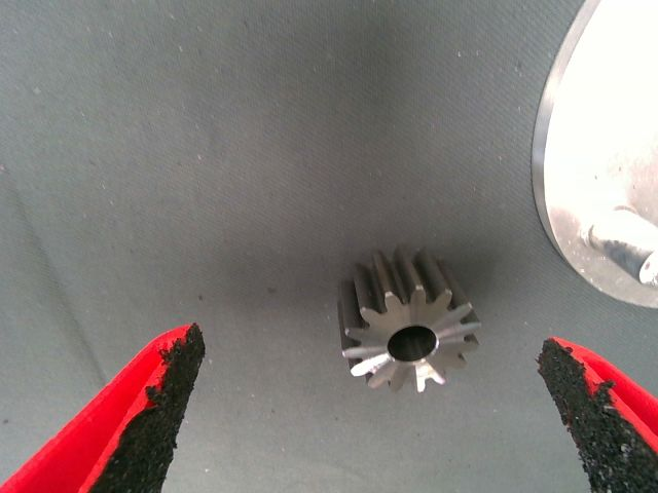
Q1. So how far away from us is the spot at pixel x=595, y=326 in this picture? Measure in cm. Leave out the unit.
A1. 15.6

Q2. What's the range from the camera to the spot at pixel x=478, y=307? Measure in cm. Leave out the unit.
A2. 14.7

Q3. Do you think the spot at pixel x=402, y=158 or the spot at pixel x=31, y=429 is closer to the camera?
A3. spot at pixel x=402, y=158

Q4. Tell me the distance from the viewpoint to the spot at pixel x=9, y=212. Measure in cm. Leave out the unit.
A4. 11.8

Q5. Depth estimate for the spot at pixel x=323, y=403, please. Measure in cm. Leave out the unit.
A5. 16.6

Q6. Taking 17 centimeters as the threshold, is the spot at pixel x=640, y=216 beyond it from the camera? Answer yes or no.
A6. No.

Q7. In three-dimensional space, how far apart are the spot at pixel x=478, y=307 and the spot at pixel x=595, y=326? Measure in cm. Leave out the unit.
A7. 5.1

